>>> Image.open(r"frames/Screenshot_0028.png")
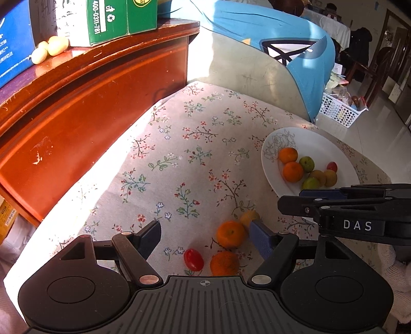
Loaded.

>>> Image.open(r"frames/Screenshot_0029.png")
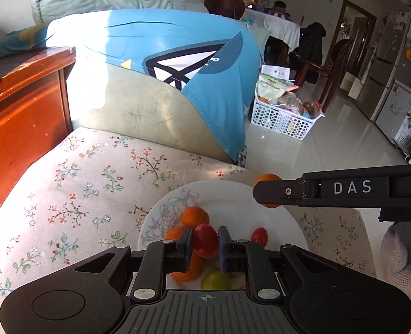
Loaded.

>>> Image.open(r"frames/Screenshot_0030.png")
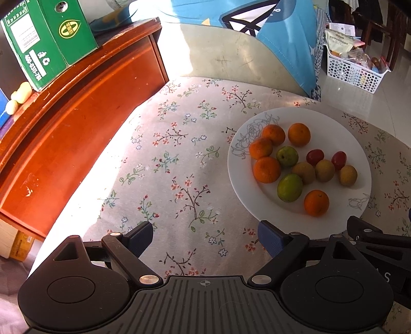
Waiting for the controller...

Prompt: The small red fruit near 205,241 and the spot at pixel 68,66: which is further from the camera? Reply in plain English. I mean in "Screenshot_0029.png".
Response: The farther one is the spot at pixel 68,66.

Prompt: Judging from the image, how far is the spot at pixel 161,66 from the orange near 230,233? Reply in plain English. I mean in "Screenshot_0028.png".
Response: About 326 millimetres, straight-line.

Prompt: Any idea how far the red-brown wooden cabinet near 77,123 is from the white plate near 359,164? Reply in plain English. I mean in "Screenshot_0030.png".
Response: It's about 444 millimetres.

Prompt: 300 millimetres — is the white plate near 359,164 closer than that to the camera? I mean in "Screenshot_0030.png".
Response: Yes

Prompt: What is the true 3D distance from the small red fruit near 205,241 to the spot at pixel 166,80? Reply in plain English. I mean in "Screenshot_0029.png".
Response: Roughly 228 millimetres in a straight line.

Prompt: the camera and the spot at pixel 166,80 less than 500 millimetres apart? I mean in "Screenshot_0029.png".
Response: Yes

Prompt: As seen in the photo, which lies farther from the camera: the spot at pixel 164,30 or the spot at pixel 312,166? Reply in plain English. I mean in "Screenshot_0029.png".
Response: The spot at pixel 312,166, by depth.

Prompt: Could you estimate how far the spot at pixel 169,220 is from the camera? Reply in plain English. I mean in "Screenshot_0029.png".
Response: The depth is 242 millimetres.

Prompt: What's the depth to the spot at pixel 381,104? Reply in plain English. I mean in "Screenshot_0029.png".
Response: Estimated at 1989 millimetres.

